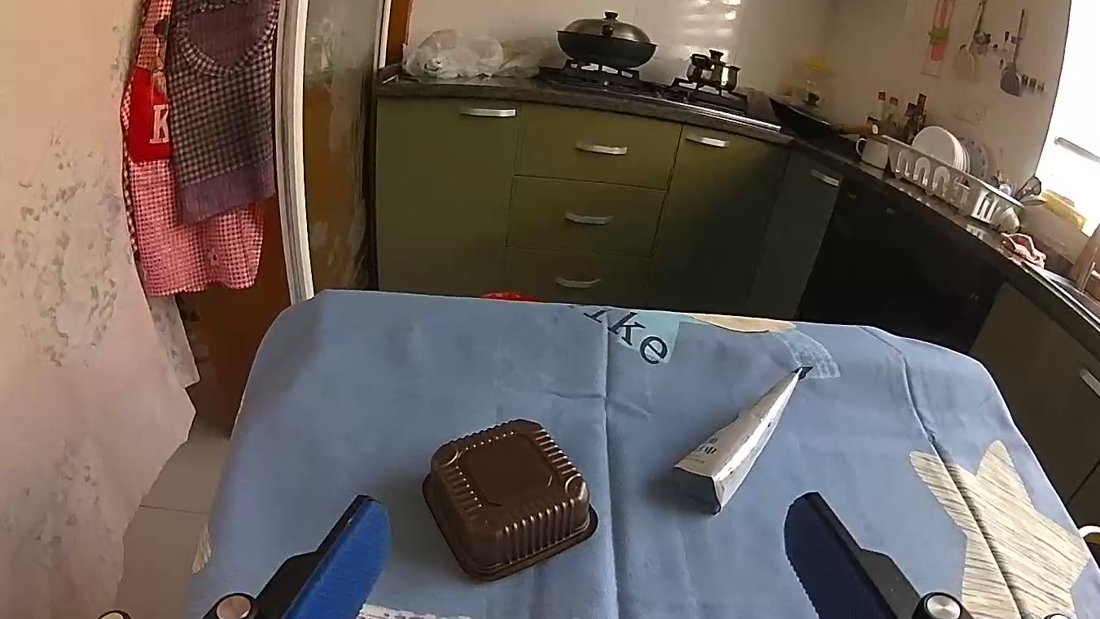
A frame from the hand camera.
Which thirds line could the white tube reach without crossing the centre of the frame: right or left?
Right
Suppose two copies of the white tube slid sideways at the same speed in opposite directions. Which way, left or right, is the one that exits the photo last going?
Left
